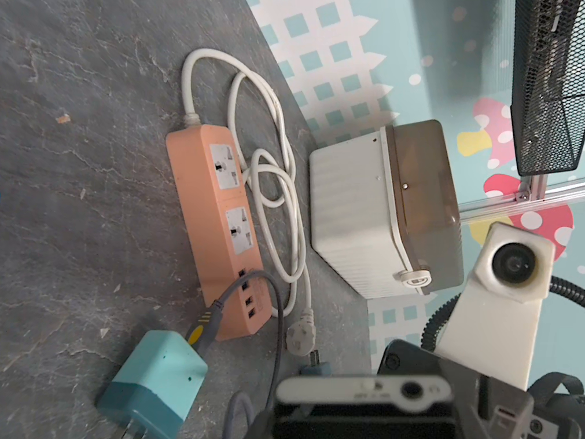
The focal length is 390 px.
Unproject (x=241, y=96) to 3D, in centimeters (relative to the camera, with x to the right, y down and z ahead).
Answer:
(-5.3, -12.8, 44.5)

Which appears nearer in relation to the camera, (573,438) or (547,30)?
(573,438)

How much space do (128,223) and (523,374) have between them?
241 mm

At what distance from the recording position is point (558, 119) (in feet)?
1.51

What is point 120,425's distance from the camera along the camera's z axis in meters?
0.23

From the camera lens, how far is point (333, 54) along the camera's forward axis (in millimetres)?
618

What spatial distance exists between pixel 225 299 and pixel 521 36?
46.8cm

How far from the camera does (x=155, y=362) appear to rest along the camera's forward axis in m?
0.23

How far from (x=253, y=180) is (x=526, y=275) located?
27.3 centimetres

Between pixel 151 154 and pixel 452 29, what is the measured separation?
1.635ft

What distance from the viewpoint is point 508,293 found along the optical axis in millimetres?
181

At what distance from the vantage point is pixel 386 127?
57.3cm

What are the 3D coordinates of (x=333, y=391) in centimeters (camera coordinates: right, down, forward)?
(1.0, 3.5, 8.5)

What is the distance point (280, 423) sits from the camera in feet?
0.28

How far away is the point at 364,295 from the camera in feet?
2.49

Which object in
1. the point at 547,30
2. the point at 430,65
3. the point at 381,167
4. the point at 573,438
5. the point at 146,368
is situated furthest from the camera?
the point at 430,65

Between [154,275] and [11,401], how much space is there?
3.98 inches

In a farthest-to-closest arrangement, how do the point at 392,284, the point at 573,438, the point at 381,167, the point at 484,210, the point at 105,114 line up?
the point at 484,210 > the point at 392,284 > the point at 381,167 > the point at 105,114 > the point at 573,438

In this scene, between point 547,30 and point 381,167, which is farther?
point 381,167

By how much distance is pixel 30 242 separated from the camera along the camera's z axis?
0.21 meters

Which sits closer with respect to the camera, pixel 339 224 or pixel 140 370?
pixel 140 370

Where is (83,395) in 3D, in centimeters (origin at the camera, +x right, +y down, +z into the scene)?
(-10.1, 8.3, 21.6)

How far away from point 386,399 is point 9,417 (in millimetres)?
174
